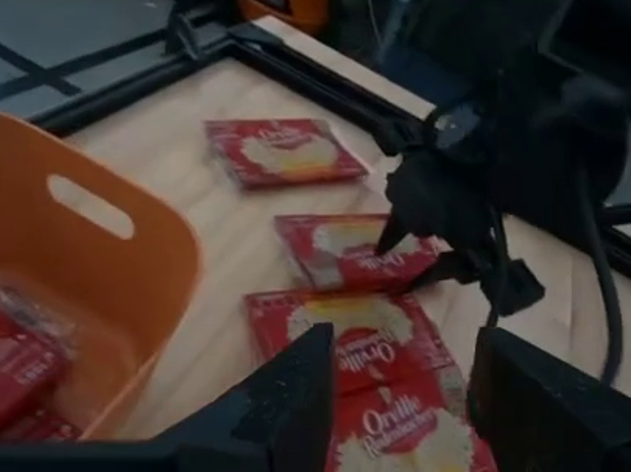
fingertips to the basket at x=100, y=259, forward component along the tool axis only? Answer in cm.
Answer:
19.4 cm
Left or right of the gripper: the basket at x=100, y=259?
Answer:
left
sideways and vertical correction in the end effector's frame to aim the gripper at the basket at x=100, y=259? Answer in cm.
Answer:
left 17.5 cm, down 4.8 cm
